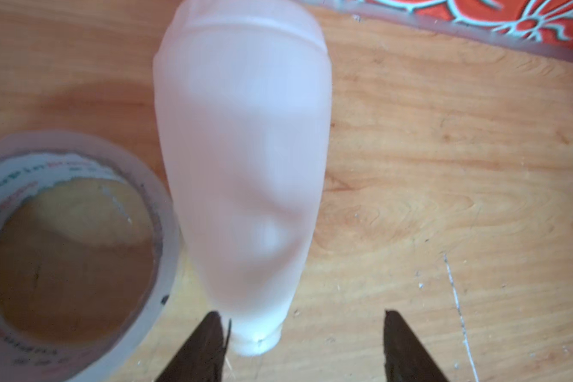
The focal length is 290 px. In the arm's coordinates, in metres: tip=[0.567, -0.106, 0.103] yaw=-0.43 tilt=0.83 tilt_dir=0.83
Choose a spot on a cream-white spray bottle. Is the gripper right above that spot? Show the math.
Cream-white spray bottle: pixel (241, 162)
Spot straight below the gripper: (285, 312)
Offset right in the picture ≈ -0.024 m
Offset up in the picture ≈ 0.053 m
Picture right, in the arm's axes = (cos(yaw), sin(yaw)) = (cos(-0.43), sin(-0.43)) = (0.909, -0.417)
Picture up, in the arm's axes = (-sin(yaw), cos(yaw)) = (0.417, 0.909)
Move = offset right * picture right + offset up * picture up = -0.024 * (0.909, -0.417) + 0.053 * (0.417, 0.909) = (0.000, 0.058) m
Goal = tip + move = (0.567, -0.106) + (0.000, 0.058) = (0.567, -0.048) m
Length of the move = sqrt(0.000^2 + 0.058^2) = 0.058 m
Lined up (within 0.02 m)? 0.058 >= 0.02, so no
